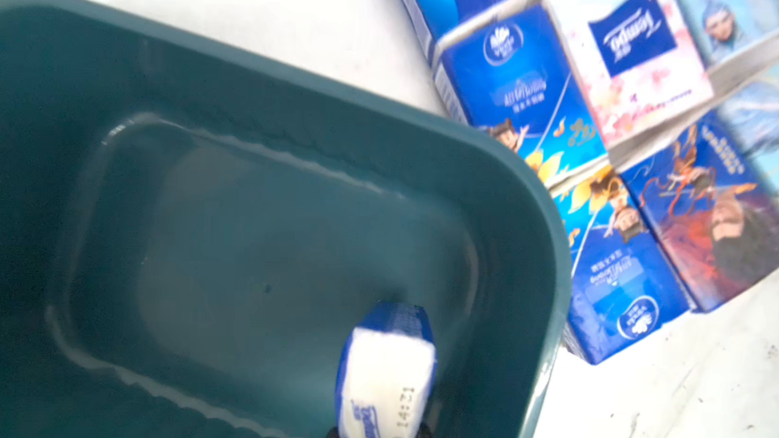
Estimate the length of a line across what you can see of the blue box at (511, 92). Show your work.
True span ≈ 6.9 cm
Opposite edges: (482, 29), (554, 183)
Span in the image = √((554 - 482)² + (183 - 29)²) = 170 px
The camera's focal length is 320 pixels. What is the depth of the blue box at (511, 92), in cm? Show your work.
Distance from the camera = focal length · true span / span in the image = 320 · 6.9 / 170 = 13.0 cm
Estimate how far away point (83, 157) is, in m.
0.161
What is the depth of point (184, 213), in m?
0.163
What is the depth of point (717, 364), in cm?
16.4
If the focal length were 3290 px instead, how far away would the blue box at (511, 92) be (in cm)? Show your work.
Distance from the camera = focal length · true span / span in the image = 3290 · 6.9 / 170 = 133.5 cm
